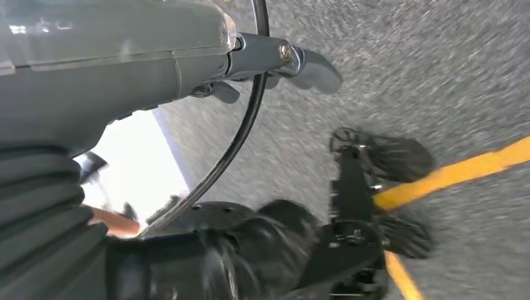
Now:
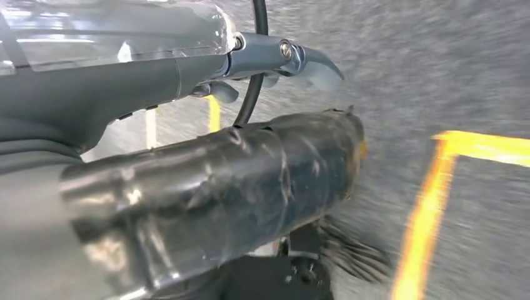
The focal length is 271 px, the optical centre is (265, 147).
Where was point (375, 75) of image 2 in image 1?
[397, 30]
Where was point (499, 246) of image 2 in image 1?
out of view
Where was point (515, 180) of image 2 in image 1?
out of view
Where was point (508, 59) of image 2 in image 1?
out of view
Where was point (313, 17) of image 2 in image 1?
out of view
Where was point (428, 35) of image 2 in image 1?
out of view
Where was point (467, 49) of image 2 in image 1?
out of view
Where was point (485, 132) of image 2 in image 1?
out of view
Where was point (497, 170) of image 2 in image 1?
out of view
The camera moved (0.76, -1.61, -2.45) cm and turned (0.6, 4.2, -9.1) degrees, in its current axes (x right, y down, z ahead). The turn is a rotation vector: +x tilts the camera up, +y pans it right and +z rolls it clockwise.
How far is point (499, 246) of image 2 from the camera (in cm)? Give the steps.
In image 1: out of view, so can't triangulate
Depth ≈ 29.3 cm
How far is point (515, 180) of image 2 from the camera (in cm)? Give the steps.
In image 1: out of view, so can't triangulate
Depth ≈ 27.8 cm
